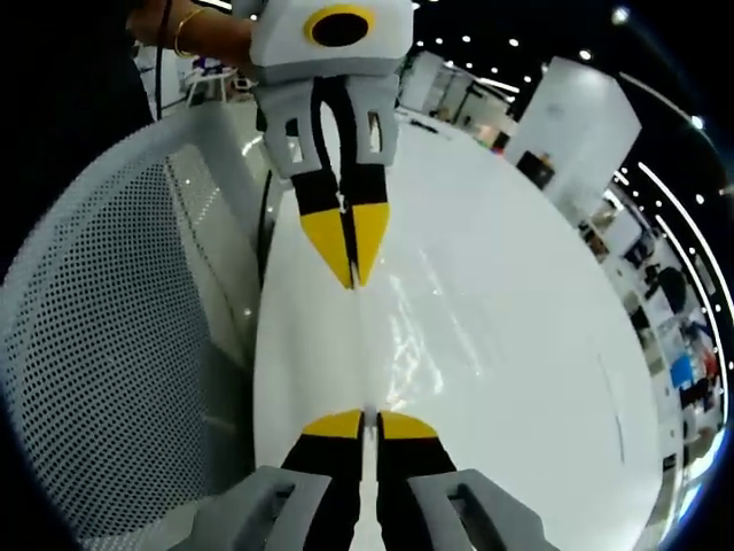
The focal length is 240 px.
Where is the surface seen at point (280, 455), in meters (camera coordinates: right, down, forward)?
(-0.060, 0.112, 0.132)

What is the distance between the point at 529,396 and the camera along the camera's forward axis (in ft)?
0.71

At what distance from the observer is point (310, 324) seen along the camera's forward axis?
0.20 metres

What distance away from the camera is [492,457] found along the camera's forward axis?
16.5cm

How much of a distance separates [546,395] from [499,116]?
5.27m

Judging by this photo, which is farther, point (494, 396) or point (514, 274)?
point (514, 274)

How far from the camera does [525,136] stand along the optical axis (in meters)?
1.84

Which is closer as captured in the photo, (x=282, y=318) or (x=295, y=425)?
(x=295, y=425)

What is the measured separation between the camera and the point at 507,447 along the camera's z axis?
0.17 metres

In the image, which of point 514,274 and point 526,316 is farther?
point 514,274

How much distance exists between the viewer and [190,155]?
0.14 meters

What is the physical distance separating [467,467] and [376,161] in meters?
0.24

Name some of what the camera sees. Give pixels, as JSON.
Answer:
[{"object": "gold bangle", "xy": [181, 25]}]

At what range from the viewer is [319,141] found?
0.12 metres

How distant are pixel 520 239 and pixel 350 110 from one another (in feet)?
1.60

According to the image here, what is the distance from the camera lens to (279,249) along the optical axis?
24.2 cm

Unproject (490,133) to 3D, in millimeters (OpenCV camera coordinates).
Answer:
(2411, -3129, 3611)

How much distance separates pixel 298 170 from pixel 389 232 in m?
0.21
